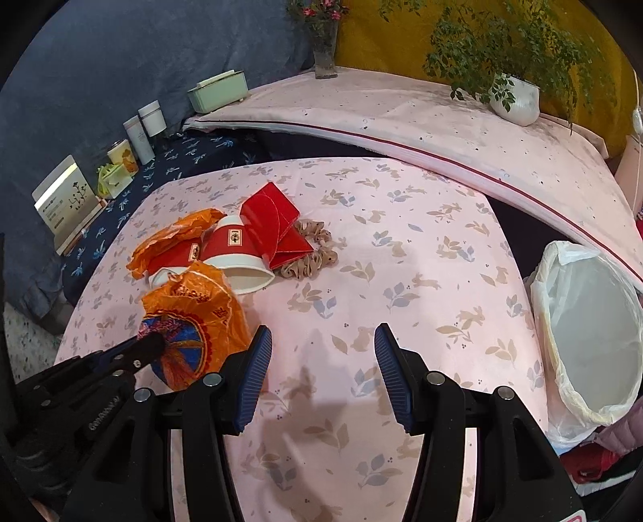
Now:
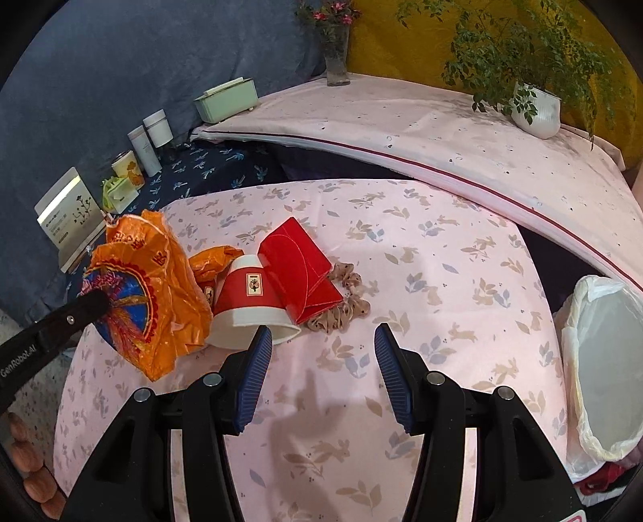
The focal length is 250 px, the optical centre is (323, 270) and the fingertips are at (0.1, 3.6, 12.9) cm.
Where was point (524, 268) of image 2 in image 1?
[490, 230]
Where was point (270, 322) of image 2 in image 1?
[247, 265]
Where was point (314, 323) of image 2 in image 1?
[286, 270]
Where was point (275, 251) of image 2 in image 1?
[255, 211]
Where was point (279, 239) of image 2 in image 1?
[258, 199]
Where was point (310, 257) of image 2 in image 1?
[282, 209]
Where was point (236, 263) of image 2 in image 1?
[221, 222]
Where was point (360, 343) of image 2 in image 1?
[327, 287]
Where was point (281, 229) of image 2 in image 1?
[260, 190]
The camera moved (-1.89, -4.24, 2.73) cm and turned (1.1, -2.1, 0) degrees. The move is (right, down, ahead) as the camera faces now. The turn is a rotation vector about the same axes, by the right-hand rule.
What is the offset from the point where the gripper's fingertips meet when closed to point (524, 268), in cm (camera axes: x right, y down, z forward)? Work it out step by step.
In image 1: (490, 230)
Lens distortion: too large to triangulate
Depth ~ 22.3 cm
Right of the camera ~ 23.8 cm
Down from the camera ~ -0.2 cm
From the fingertips = (right, down, depth) - fingertips = (23.8, -0.2, 22.3) - (0.1, 3.6, 12.9) = (23.7, -3.8, 9.4) cm
Between the fingers? no
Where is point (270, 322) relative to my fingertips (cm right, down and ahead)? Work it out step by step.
In image 1: (247, 265)
Lens distortion: small
Without the rotation = (247, 265) rotated by (-1.1, 2.1, 0) degrees = (257, 270)
Parallax in y = 270 - 322 = -52 px
Pixels from centre = 270 - 270 = 0 px
Depth = (focal length * move down - pixels from centre * move ahead) / parallax = (250 * (-4.24) - 0 * 2.73) / (-52) = (-1060 - 0) / (-52) = -1060 / (-52) = 20.4 cm
Right of the camera ~ -4.5 cm
Down from the camera ~ 4.4 cm
From the fingertips = (right, down, depth) - fingertips = (-4.5, 4.4, 20.4) - (0.1, 3.6, 12.9) = (-4.6, 0.8, 7.5) cm
Between the fingers? no
